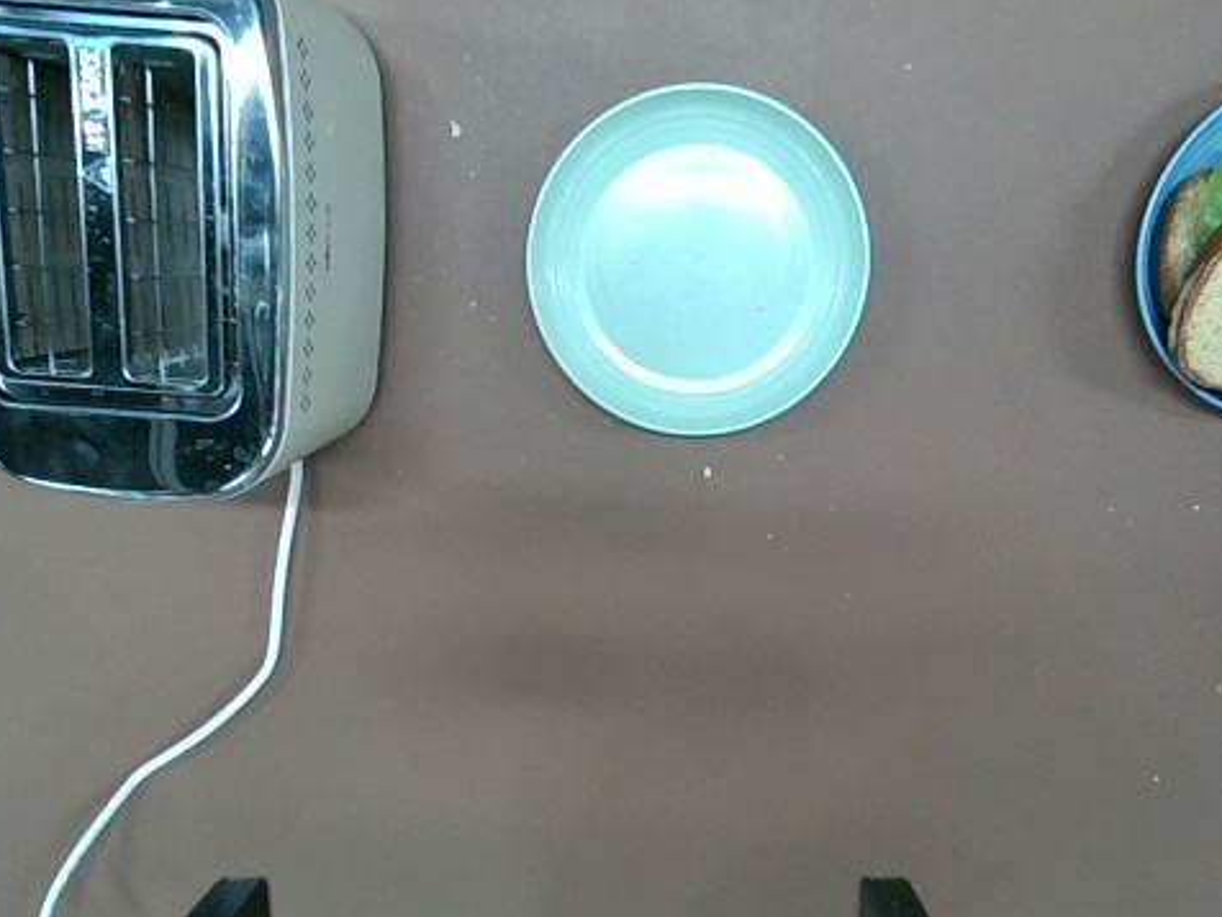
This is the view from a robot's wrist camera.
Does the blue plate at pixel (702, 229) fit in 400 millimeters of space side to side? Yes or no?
yes
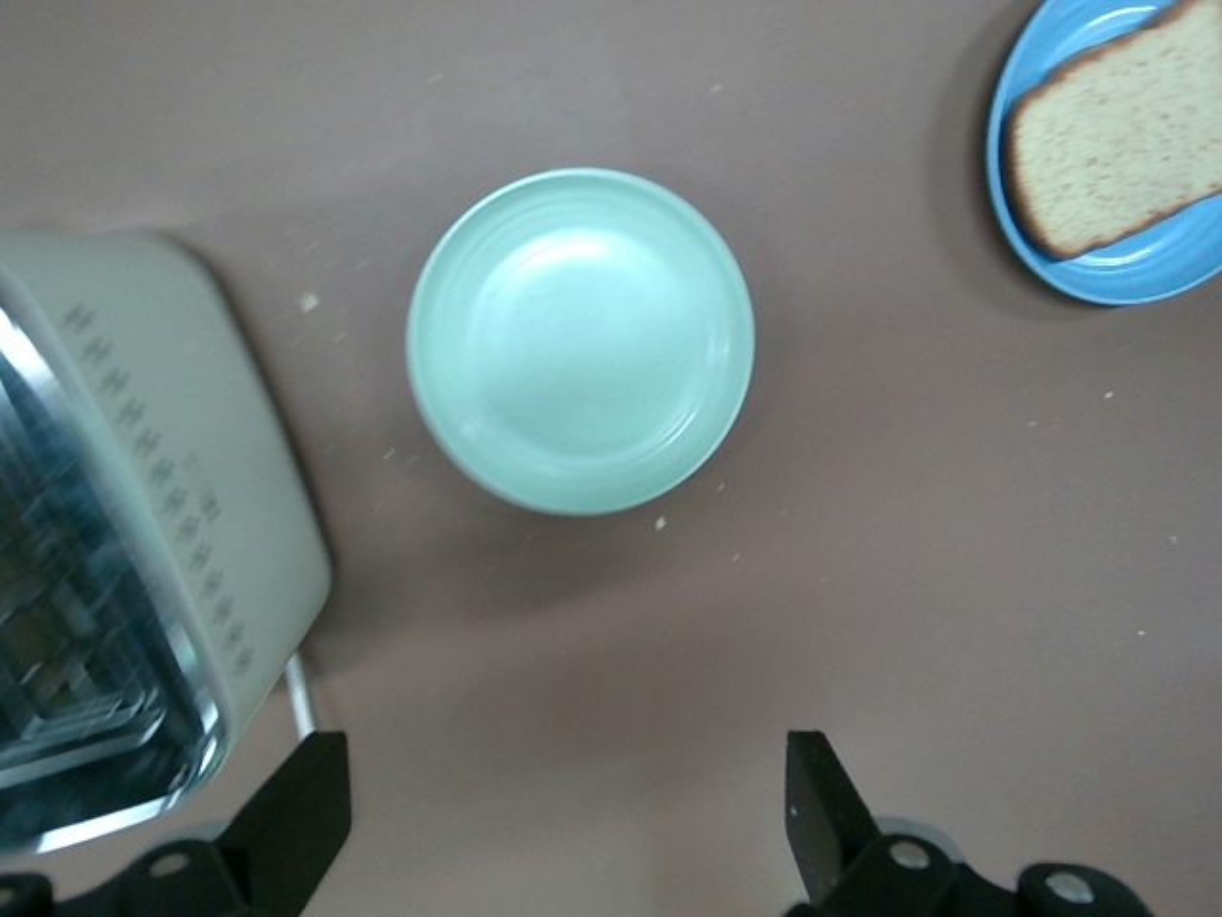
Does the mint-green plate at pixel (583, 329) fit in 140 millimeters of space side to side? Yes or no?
no
